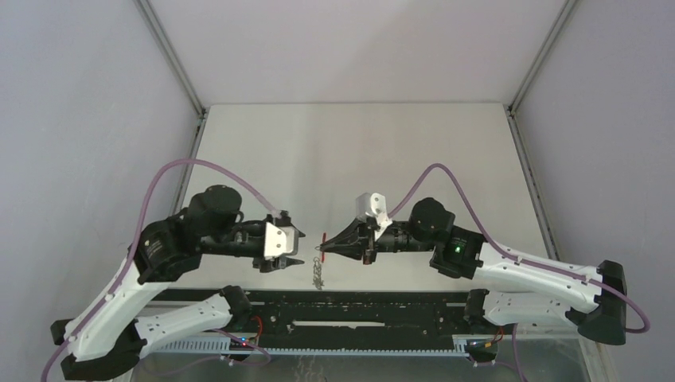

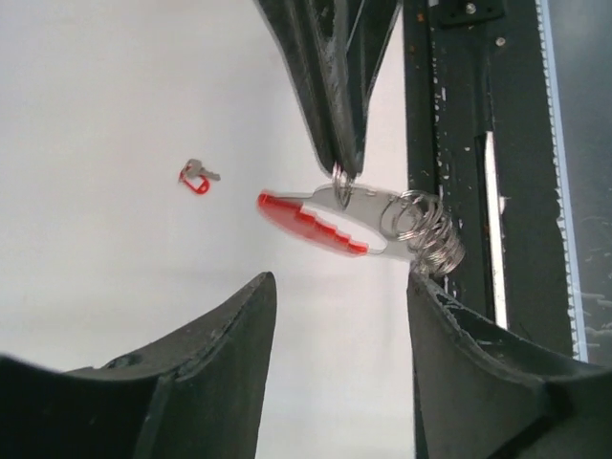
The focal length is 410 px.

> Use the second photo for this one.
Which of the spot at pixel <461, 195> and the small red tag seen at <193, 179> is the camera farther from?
The small red tag seen at <193, 179>
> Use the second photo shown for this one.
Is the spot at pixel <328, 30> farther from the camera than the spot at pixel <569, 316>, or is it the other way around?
The spot at pixel <569, 316>
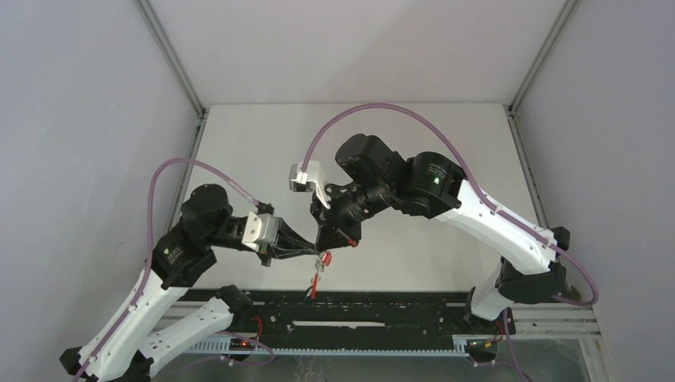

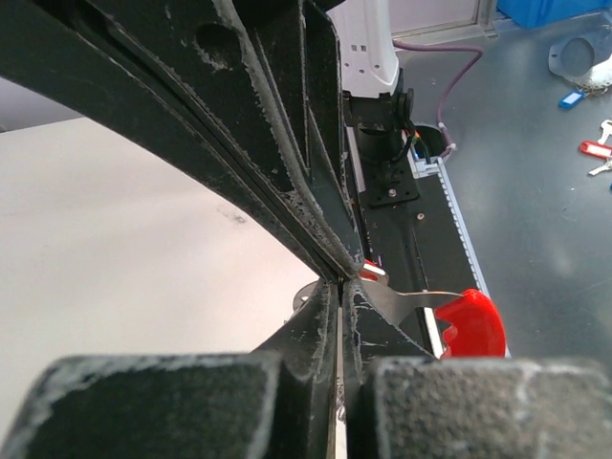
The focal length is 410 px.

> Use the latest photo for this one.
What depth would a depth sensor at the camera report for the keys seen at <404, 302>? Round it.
About 17 centimeters
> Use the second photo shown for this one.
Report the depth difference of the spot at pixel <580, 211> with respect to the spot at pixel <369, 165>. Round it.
About -9 centimeters
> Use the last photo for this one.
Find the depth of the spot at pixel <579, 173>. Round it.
About 53 centimeters
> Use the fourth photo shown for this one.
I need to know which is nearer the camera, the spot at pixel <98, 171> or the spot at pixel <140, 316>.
The spot at pixel <140, 316>
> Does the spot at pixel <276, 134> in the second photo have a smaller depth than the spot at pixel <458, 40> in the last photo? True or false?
True
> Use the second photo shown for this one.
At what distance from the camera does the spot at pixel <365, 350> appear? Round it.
About 44 centimeters
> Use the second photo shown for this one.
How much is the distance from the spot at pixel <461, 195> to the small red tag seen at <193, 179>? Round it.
About 33 centimeters
